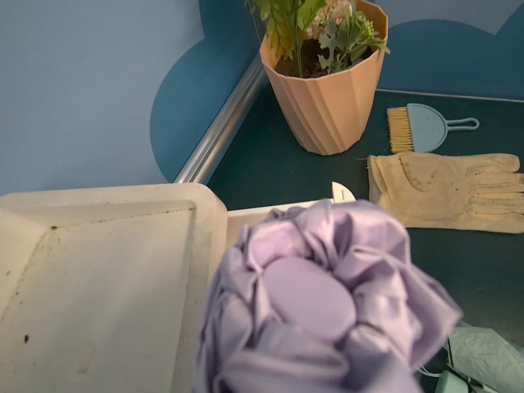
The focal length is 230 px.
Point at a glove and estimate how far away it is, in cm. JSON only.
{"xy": [447, 194], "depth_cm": 39.3}
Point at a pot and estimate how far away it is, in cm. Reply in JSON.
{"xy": [324, 107], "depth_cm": 35.9}
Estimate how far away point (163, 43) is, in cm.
36.6
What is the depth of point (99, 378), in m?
0.149
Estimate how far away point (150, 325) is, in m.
0.158
